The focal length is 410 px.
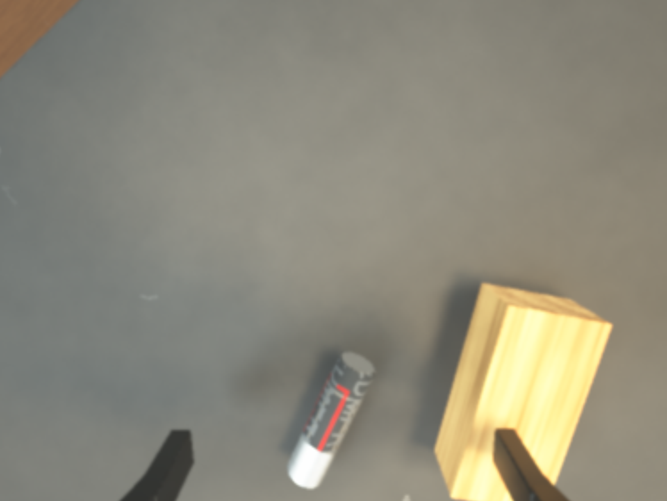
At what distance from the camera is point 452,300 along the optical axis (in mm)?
151

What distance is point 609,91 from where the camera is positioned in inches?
5.32

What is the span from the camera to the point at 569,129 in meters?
0.138

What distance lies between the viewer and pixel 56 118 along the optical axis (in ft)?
0.446

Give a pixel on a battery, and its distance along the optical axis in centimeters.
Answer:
[330,418], 14.6 centimeters

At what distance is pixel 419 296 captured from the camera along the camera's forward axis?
0.151 m

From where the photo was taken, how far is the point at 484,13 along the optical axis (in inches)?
5.11

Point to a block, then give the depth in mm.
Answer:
[518, 386], 133 mm

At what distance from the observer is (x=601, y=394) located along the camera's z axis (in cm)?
16.0

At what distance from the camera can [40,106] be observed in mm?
135
